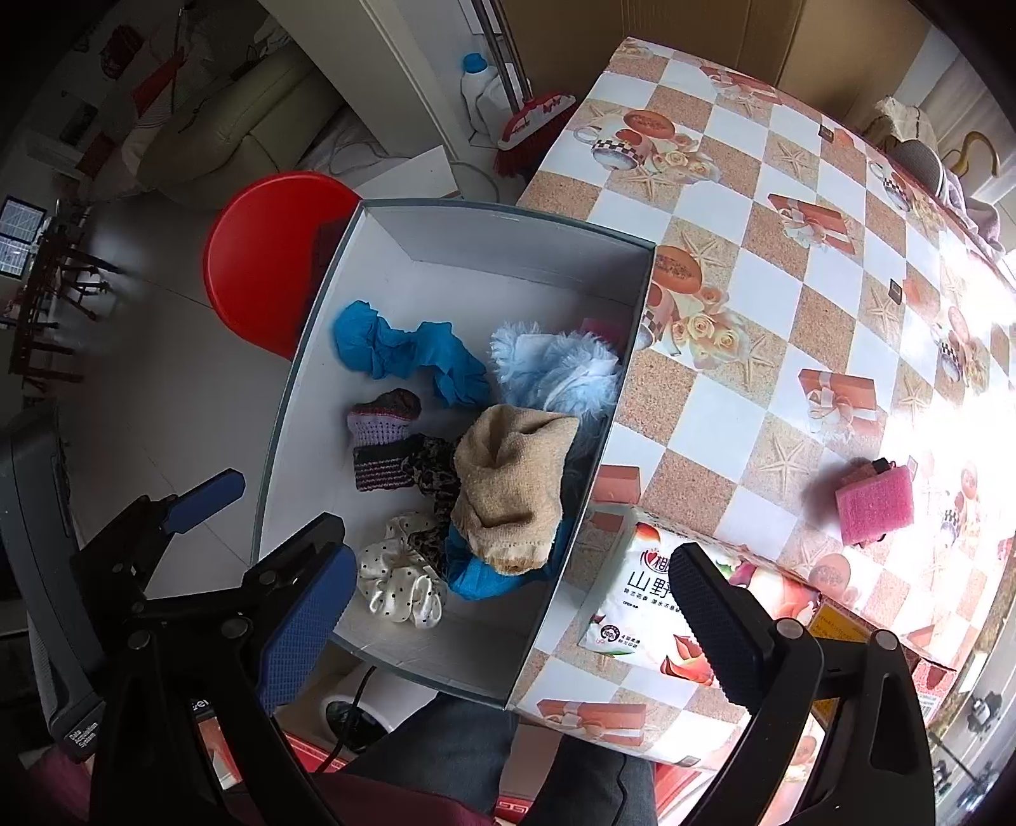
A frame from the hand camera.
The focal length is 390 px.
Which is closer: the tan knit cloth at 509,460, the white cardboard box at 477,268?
The tan knit cloth.

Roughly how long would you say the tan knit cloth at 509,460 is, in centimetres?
~8.1 centimetres.

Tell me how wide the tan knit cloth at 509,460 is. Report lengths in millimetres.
~47 millimetres.

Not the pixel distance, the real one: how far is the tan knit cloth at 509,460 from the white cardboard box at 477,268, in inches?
~7.9 inches.

